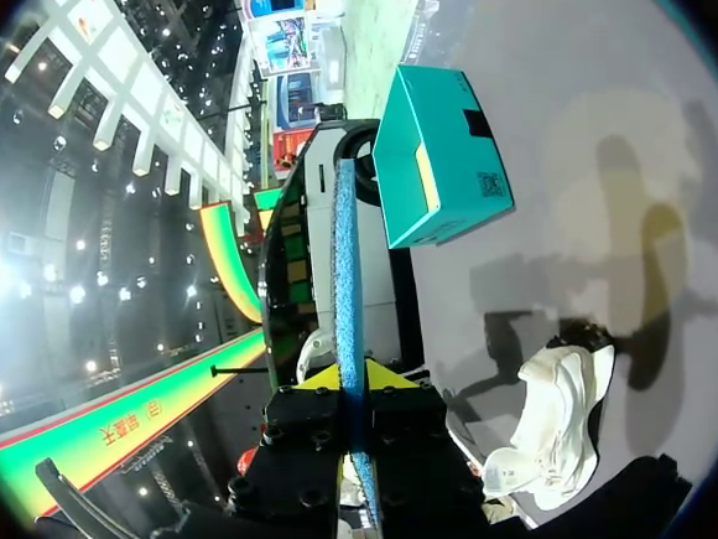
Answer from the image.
**Question:** the spot at pixel column 149, row 371 further from lens than the spot at pixel column 410, row 279
**Answer:** Yep

**Question:** which of the spot at pixel column 180, row 273 and the spot at pixel column 336, row 149 does the camera see from farther away
**Answer:** The spot at pixel column 180, row 273

**Question:** Distance from camera to the spot at pixel column 292, row 99: does it exceed 4 metres?
**Answer:** Yep

**Question:** what is distance of the spot at pixel column 464, row 65 to the camera
I need it in metres. No need to be exact.
**Answer:** Approximately 0.4 metres

**Question:** How much distance separates the camera from the spot at pixel column 234, row 58 (metres)? No need to be exact.
**Answer:** Approximately 5.8 metres

